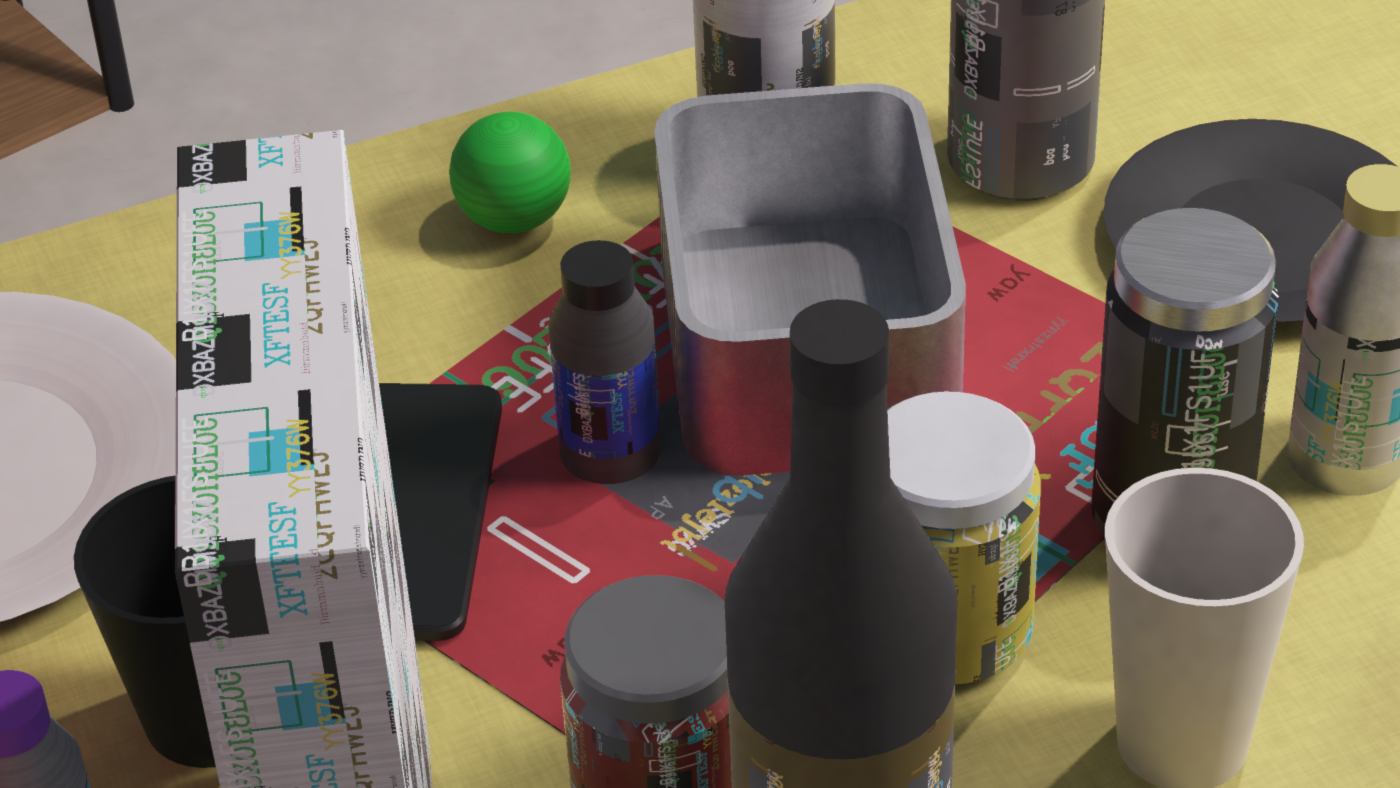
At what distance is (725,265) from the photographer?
1.417m

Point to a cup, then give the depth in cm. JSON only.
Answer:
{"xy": [1189, 644], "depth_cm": 111.2}

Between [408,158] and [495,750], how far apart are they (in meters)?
0.388

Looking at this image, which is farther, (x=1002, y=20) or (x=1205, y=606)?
(x=1002, y=20)

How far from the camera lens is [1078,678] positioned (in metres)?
1.224

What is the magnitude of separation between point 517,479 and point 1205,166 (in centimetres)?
37.3

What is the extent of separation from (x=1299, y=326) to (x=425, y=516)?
0.402 metres

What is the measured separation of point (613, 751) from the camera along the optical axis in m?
1.094

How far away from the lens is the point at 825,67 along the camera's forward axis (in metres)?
1.433

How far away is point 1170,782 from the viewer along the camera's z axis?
1176 millimetres

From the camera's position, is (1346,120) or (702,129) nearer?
(702,129)

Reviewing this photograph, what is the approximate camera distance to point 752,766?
1.024 metres

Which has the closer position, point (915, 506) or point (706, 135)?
point (915, 506)

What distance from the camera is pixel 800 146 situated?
1.409 m

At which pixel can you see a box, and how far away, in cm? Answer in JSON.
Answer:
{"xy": [288, 478], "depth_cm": 88.4}

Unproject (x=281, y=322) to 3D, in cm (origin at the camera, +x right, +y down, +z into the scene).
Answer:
(-12.7, -2.2, 93.5)

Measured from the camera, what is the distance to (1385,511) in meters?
1.288

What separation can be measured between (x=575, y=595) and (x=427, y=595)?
61 millimetres

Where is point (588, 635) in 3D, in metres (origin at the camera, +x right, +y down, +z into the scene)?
(-0.040, 0.086, 1.098)
